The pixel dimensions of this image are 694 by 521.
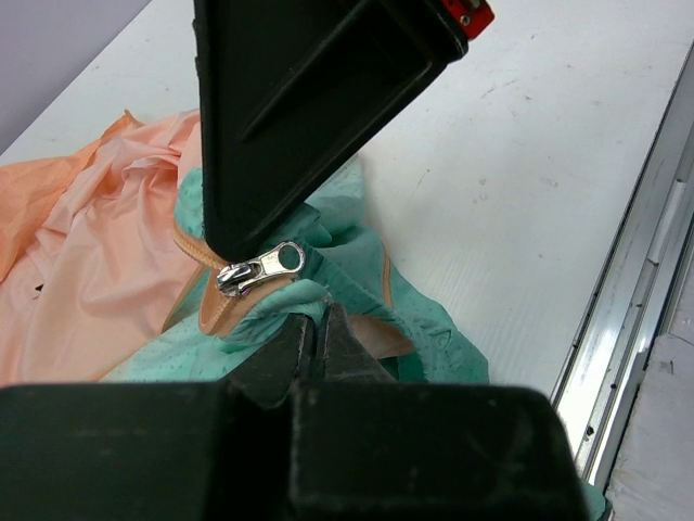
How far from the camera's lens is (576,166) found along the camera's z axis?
34.3 centimetres

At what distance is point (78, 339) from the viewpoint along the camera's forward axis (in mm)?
379

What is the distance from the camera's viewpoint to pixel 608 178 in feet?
1.085

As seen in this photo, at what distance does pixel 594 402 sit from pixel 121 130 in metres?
0.533

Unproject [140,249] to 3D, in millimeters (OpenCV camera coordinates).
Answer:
(-189, -15, 403)

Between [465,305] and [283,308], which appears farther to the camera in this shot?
[465,305]

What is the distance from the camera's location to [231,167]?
4.57 inches

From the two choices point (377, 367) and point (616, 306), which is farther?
point (616, 306)

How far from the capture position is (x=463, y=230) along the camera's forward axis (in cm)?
34.3

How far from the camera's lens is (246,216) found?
0.121m

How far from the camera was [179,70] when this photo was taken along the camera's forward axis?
54.7 cm

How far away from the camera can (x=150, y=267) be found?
376 mm

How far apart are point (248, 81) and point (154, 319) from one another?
1.011 ft

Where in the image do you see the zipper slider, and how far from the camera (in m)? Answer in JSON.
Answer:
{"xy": [258, 268], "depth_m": 0.135}

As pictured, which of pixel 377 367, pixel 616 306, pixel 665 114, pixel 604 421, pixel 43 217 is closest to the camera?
pixel 377 367

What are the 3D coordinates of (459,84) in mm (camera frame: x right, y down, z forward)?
(118, -177, 415)

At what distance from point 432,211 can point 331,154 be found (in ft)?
0.845

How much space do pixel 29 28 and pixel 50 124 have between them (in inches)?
4.73
